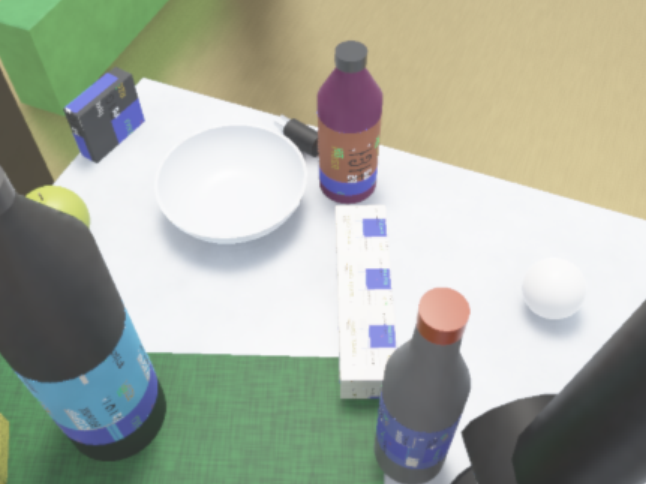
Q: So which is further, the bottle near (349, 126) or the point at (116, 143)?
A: The point at (116, 143).
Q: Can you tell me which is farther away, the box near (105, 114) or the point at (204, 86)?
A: The point at (204, 86).
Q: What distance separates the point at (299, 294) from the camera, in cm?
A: 69.5 cm.
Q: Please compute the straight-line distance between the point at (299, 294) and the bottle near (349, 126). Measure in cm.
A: 17.1 cm.
